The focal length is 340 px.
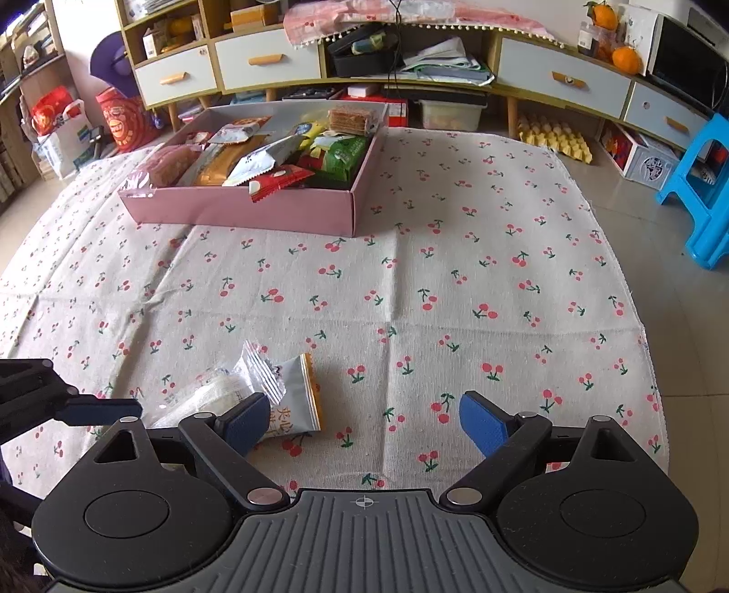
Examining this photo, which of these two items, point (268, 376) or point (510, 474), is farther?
point (268, 376)

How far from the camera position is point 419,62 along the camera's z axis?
0.82 m

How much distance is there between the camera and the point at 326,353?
21.2 centimetres

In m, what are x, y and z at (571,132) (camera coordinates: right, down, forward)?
(0.795, -0.705, 1.002)

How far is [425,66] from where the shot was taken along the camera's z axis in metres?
0.82

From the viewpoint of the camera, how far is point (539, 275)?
0.791ft

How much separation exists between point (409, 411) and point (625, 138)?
4.409ft

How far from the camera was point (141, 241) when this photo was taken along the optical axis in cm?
28.0

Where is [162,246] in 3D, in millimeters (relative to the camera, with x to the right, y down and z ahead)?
(-189, -63, 272)

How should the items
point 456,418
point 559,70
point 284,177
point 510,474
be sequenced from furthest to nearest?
point 559,70
point 284,177
point 456,418
point 510,474

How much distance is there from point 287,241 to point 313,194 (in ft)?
0.16

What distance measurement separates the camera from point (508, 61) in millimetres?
742

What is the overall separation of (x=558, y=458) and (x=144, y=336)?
0.27 meters

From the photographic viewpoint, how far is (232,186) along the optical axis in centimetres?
24.6

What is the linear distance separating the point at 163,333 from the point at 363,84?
1056 mm

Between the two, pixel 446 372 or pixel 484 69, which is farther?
pixel 484 69

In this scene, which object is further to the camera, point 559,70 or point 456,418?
point 559,70

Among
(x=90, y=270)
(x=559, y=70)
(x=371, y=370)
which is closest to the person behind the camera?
(x=371, y=370)

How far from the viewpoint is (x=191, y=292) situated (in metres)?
0.24

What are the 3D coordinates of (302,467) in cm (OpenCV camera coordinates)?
(-3.5, 8.3, 17.1)

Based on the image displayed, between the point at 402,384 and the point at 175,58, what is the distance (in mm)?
1330

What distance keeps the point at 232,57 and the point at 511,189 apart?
3.533 feet

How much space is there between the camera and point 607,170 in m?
0.93
